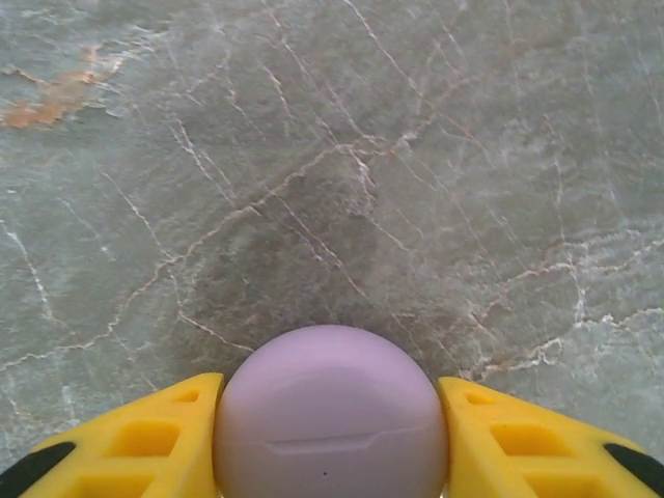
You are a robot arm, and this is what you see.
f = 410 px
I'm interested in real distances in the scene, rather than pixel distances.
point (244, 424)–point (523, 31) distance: 106 mm.
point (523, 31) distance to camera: 96 mm.
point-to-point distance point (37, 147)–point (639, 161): 143 mm.
